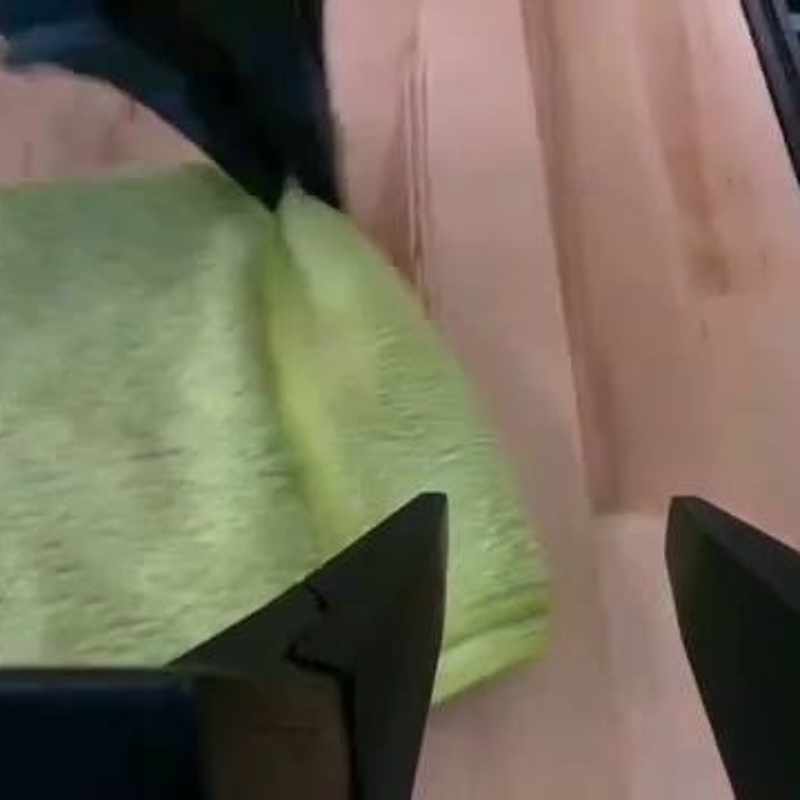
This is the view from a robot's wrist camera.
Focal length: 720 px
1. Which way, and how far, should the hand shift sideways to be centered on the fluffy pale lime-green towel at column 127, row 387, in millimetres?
103 mm to the left
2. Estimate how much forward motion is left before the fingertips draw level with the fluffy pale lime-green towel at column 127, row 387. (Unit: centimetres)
6.9 cm
